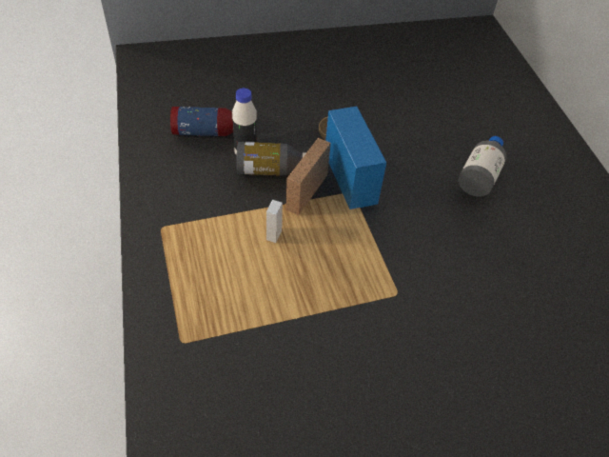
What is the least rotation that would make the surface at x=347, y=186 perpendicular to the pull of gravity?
90 degrees

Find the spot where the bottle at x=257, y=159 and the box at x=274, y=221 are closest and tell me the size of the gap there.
0.12m

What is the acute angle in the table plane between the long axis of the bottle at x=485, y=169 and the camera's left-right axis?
61 degrees

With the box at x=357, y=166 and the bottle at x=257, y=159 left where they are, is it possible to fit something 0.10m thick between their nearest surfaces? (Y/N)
N

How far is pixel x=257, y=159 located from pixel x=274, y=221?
0.17m

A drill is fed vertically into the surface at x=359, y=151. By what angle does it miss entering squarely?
0 degrees

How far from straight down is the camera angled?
39 degrees

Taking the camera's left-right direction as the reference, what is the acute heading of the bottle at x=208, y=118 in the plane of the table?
1 degree

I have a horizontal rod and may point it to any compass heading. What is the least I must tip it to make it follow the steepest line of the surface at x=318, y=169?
90 degrees

